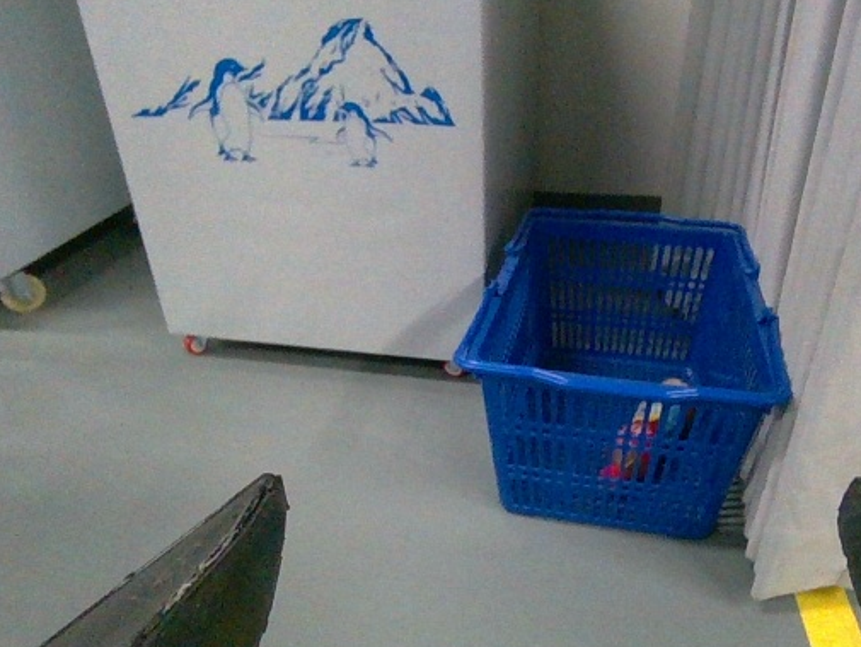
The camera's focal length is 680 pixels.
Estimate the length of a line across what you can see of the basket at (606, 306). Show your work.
Real size: about 32.6 cm
Edge pixels: (461, 345), (790, 392)
Size in the image = sqrt((790 - 461)^2 + (392 - 345)^2) = 332 px
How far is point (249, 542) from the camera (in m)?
0.087
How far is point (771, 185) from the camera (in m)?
0.767
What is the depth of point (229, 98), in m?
0.830
